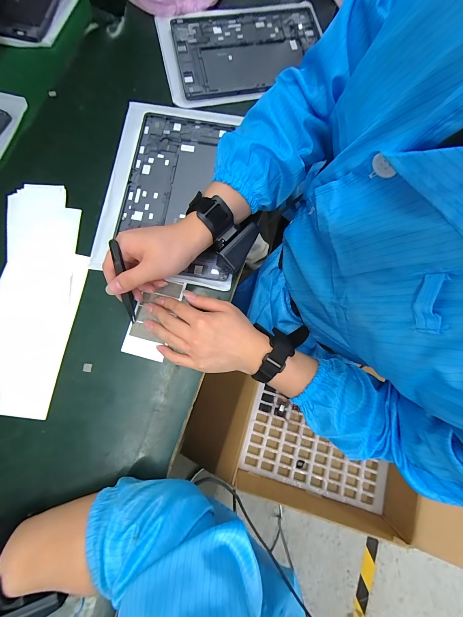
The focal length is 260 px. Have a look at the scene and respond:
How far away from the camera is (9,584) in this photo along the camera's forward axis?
23.3 cm

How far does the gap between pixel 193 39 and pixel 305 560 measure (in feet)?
4.73

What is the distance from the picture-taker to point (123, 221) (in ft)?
1.21

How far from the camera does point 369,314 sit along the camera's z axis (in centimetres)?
21.7

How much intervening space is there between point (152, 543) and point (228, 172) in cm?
38.6

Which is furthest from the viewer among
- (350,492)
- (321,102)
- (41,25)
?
(350,492)

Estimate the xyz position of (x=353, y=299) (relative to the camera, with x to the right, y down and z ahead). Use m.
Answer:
(0.114, -0.008, 0.237)

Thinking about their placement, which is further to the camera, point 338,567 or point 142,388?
point 338,567

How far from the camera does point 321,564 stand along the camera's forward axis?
88.3cm

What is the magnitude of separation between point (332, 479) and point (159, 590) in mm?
829

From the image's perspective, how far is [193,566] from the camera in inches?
7.95

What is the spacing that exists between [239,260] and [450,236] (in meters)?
0.21

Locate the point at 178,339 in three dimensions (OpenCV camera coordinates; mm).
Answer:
(-65, 39, 314)

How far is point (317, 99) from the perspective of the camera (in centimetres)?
28.1

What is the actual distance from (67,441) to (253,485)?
628mm

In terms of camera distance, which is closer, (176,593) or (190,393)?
(176,593)

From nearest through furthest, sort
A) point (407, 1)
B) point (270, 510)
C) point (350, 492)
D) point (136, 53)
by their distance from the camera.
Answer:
point (407, 1) < point (136, 53) < point (350, 492) < point (270, 510)

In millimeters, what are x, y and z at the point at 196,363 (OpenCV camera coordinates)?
(-43, 69, 317)

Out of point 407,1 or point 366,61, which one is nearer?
point 407,1

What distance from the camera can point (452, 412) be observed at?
16.7 centimetres

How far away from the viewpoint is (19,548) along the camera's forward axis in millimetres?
242

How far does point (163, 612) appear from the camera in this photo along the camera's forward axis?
0.18 meters

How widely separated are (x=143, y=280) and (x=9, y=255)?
0.22 m
